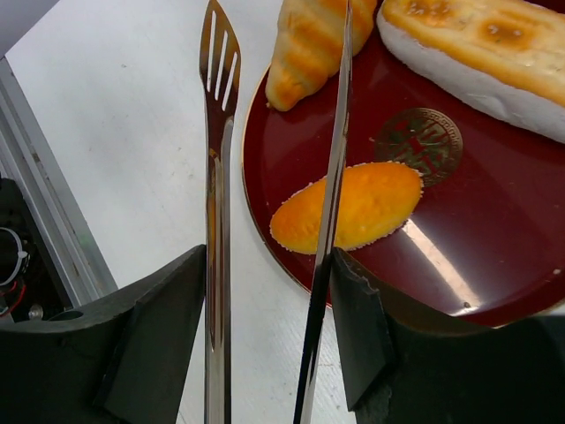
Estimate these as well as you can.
Relative to the jaws, the side-to-side position of the spongy tan bread wedge at (309, 44) is 2.6 centimetres right.
The approach depth from the fingertips to the plate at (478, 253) is about 6.7 centimetres.
The forward distance from the fingertips along the gripper's axis to the spongy tan bread wedge at (309, 44) is 19.8 centimetres.
In this image, the plate sits on the gripper's right.
